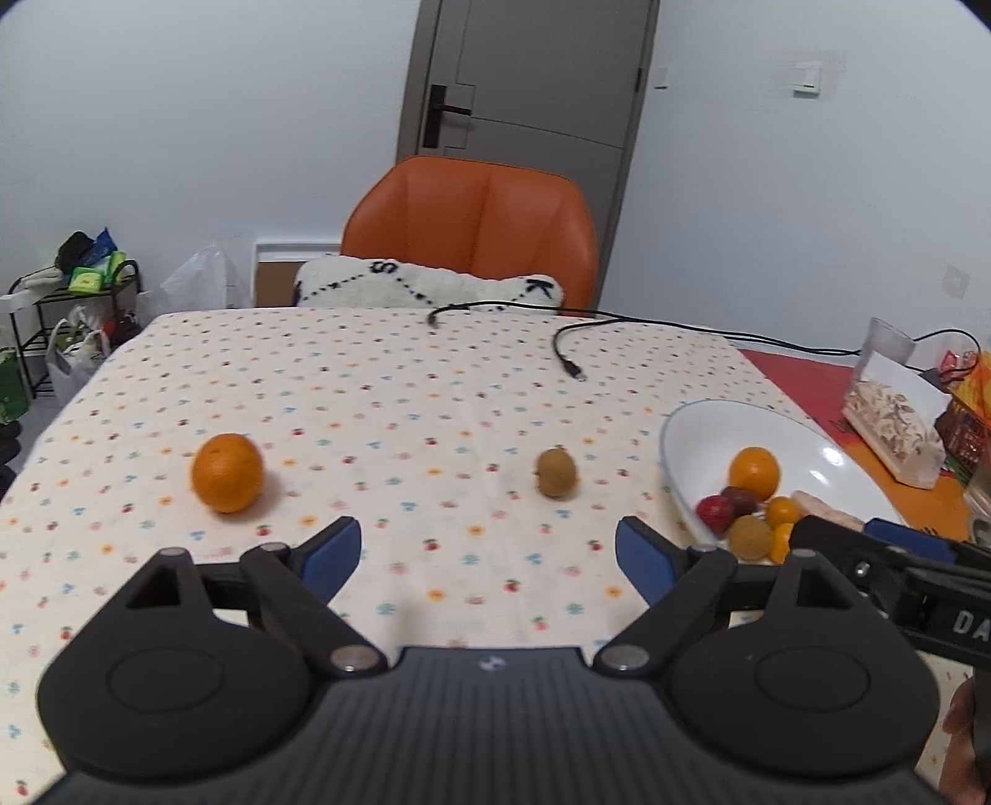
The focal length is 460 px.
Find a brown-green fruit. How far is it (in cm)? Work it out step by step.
Pixel: (555, 470)
Endpoints: (552, 448), (559, 496)
Apparent size = sqrt((559 - 552)^2 + (496 - 448)^2) = 49 px
Actual size: about 2.9 cm
Distance from the camera = focal length * actual size / apparent size = 460 * 2.9 / 49 = 27.2 cm
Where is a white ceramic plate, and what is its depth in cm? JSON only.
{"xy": [703, 434], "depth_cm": 30.8}
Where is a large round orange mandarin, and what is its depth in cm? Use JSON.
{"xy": [228, 468], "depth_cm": 20.1}
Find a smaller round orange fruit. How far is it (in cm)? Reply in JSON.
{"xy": [782, 509], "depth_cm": 24.8}
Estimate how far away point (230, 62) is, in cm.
103.2
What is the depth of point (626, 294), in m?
1.67
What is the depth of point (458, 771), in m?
0.04
